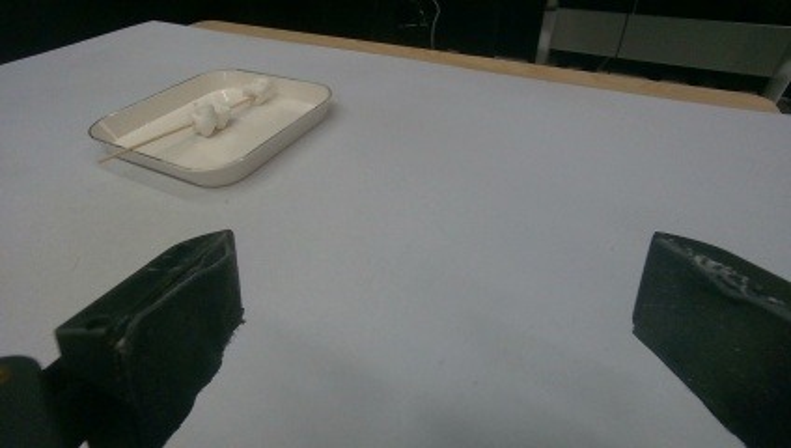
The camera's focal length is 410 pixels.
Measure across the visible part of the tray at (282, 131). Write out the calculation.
Real size ~ 15.9 cm
Edges: (137, 163), (318, 83)
Size in pixels = sqrt((318 - 137)**2 + (163 - 83)**2) = 198 px
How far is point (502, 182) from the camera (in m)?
0.271
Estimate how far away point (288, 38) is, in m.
0.601
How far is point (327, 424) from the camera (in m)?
0.154
